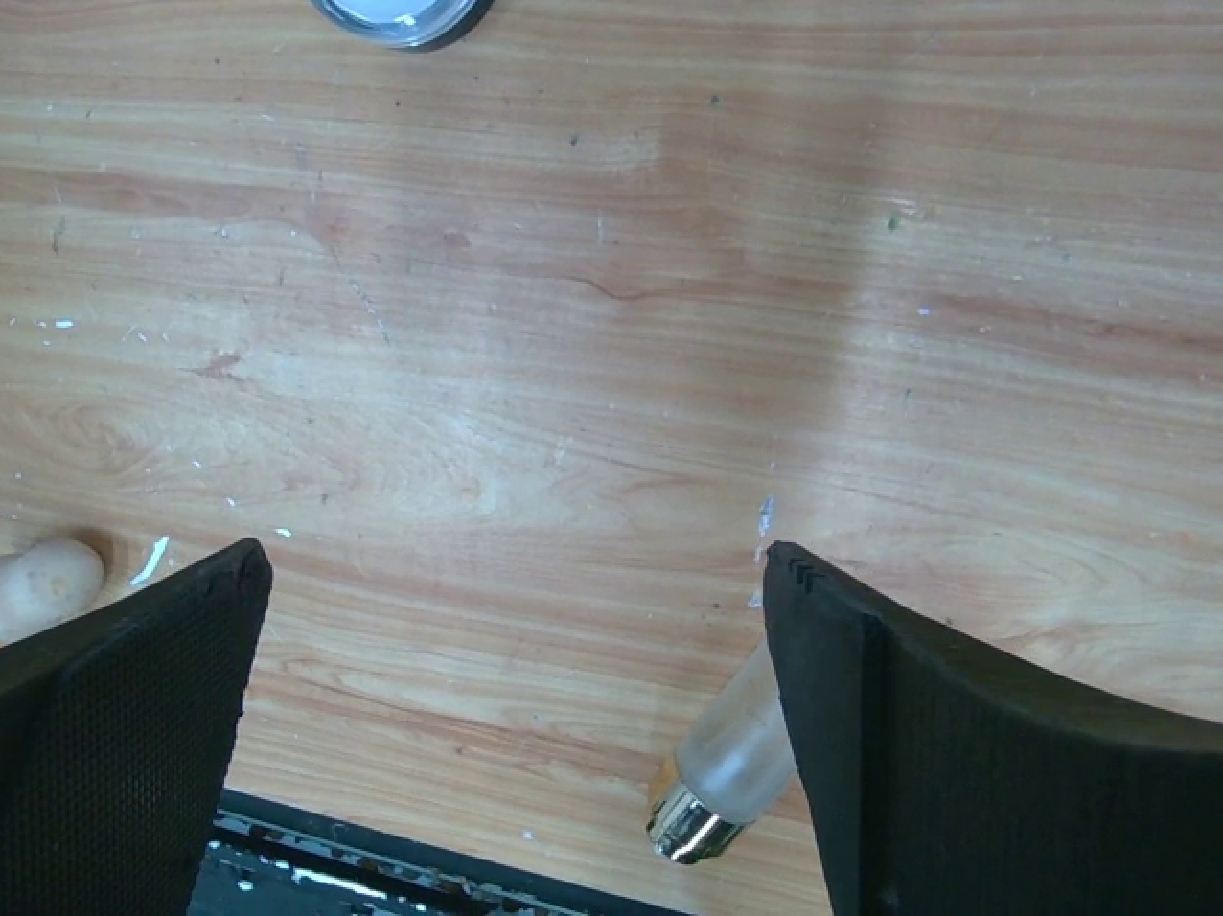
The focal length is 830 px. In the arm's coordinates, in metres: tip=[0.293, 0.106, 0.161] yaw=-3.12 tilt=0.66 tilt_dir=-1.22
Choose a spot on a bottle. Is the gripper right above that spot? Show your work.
Bottle: pixel (729, 763)
Where the gripper would land: (639, 407)
Gap right in the picture ≈ 0.039 m
Gap up in the picture ≈ -0.115 m
Picture right, in the arm's axes = (cos(yaw), sin(yaw)) = (cos(-3.12), sin(-3.12)) = (-1.000, -0.022)
Picture up, in the arm's axes = (-sin(yaw), cos(yaw)) = (0.022, -1.000)
Move = gap right × picture right + gap up × picture up = 0.039 × (-1.000, -0.022) + (-0.115) × (0.022, -1.000) = (-0.042, 0.114) m
Target = tip + move = (0.293, 0.106) + (-0.042, 0.114) = (0.251, 0.220) m
Length of the move = √((-0.042)² + 0.114²) = 0.121 m
Lined up (within 0.02 m)? 0.121 ≥ 0.02, so no
